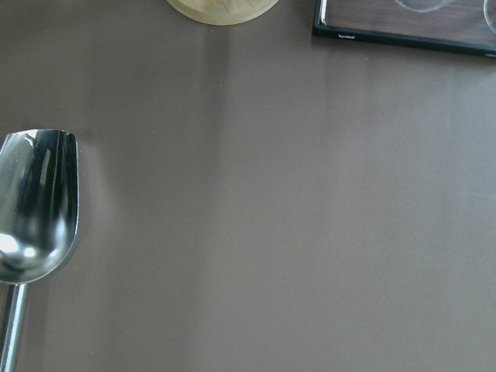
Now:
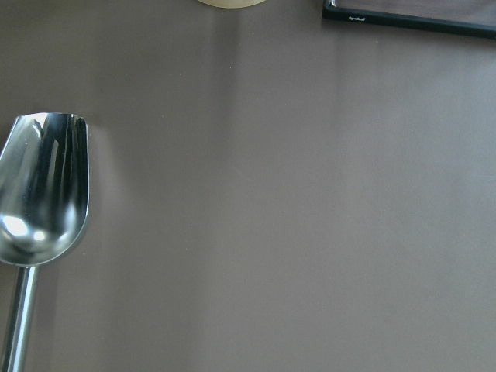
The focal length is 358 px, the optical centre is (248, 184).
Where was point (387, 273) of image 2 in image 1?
[376, 289]
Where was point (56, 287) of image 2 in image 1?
[47, 304]
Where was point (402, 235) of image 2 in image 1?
[391, 252]
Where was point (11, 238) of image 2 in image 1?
[1, 255]
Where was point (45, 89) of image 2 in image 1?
[35, 105]
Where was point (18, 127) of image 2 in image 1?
[9, 144]
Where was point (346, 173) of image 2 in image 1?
[336, 190]
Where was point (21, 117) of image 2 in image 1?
[11, 134]
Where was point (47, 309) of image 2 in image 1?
[37, 325]
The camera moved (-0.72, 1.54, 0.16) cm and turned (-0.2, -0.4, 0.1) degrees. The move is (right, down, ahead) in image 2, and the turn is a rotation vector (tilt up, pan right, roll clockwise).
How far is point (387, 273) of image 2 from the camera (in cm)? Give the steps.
Same point in image 1: (376, 289)
Lens distortion: small
With the camera's turn undone = (376, 289) rotated by (0.2, 0.4, -0.1) degrees = (379, 288)
Parallax in y = 288 - 273 = 15 px
Pixels from centre = 288 - 184 = 104 px
Depth = (focal length * move down - pixels from centre * move ahead) / parallax = (358 * 1.54 - 104 * 0.16) / 15 = (551.32 - 16.64) / 15 = 534.68 / 15 = 35.6 cm
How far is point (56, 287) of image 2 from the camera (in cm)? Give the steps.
Same point in image 1: (47, 304)
Lens distortion: small
With the camera's turn undone = (47, 304) rotated by (0.2, 0.4, -0.1) degrees = (51, 302)
Parallax in y = 302 - 287 = 15 px
Pixels from centre = 302 - 184 = 118 px
Depth = (focal length * move down - pixels from centre * move ahead) / parallax = (358 * 1.54 - 118 * 0.16) / 15 = (551.32 - 18.88) / 15 = 532.44 / 15 = 35.5 cm
